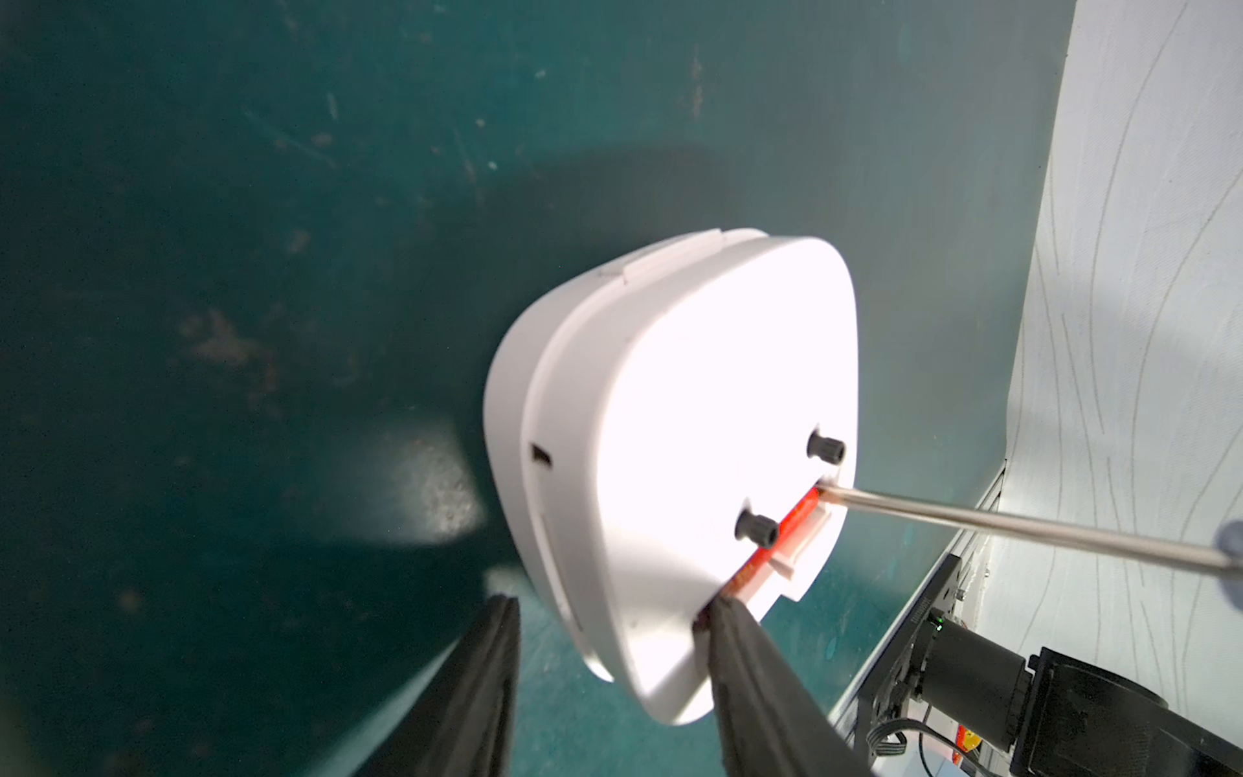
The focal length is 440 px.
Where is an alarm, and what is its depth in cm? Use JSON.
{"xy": [672, 437], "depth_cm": 7.2}
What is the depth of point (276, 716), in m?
0.075
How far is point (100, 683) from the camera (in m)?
0.060
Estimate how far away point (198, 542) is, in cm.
6.4
